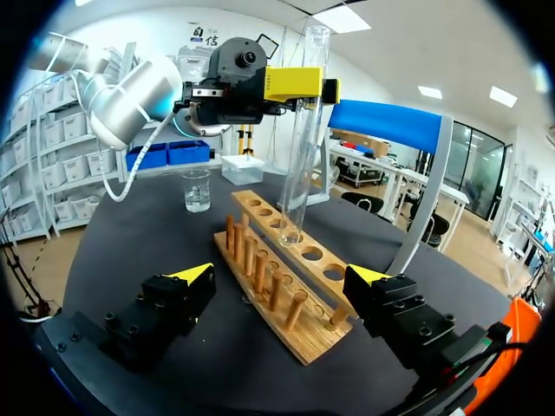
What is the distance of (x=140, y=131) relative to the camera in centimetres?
154.2

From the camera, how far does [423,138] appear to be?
0.20 m

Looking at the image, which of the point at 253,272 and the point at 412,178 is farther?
the point at 412,178

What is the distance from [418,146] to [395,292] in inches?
9.61

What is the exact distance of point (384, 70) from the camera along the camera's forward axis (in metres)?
2.71

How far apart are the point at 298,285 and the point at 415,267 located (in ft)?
0.79

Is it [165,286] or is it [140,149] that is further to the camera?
[140,149]

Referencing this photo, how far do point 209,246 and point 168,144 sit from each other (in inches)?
79.71

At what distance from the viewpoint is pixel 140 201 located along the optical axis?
38.3cm

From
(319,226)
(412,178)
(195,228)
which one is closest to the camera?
(195,228)

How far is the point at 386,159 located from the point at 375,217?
59.06 inches

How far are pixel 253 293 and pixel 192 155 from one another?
1.64 m

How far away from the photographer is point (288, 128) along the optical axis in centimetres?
273.7

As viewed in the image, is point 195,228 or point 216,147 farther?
point 216,147

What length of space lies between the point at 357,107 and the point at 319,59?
23.1 cm

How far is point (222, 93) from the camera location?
14.5 centimetres

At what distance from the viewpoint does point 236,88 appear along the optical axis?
0.464 ft

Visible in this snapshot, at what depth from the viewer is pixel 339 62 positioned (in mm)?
2703

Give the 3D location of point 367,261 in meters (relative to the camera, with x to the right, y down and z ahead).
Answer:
(0.151, 0.104, 0.284)

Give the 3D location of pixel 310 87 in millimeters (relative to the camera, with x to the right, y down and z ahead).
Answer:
(19, -73, 100)

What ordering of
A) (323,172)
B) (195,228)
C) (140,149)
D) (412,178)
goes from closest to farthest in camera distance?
1. (195,228)
2. (323,172)
3. (412,178)
4. (140,149)

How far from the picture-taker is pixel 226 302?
191 millimetres

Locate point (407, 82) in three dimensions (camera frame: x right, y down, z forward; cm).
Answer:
(296.2, -281.1, 283.1)
